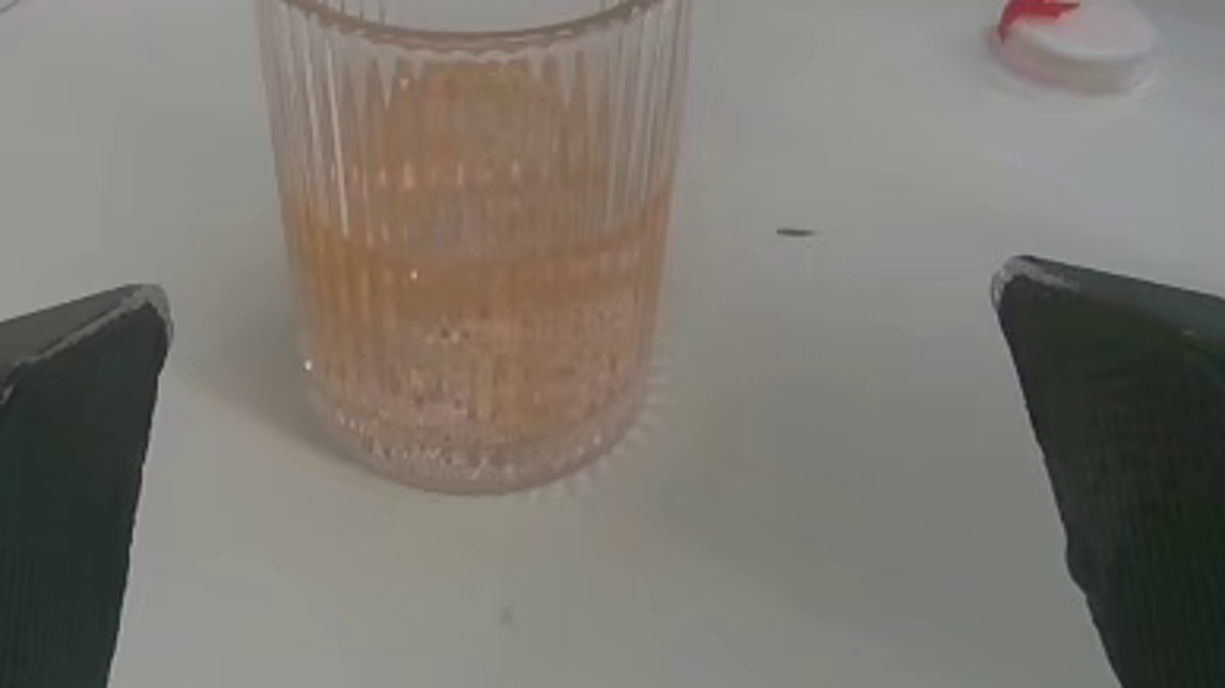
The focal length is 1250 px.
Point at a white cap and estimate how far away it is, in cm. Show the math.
Position in the image: (1065, 36)
Edge pixels: (1000, 21), (1154, 56)
Apparent size = √((1154 − 1000)² + (56 − 21)²) = 158 px
Actual size ≈ 3.8 cm
Depth = focal length × actual size / apparent size = 1250 × 3.8 / 158 = 30.1 cm
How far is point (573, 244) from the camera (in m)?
0.189
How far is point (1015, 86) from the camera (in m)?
0.317
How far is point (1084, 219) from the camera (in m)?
0.275
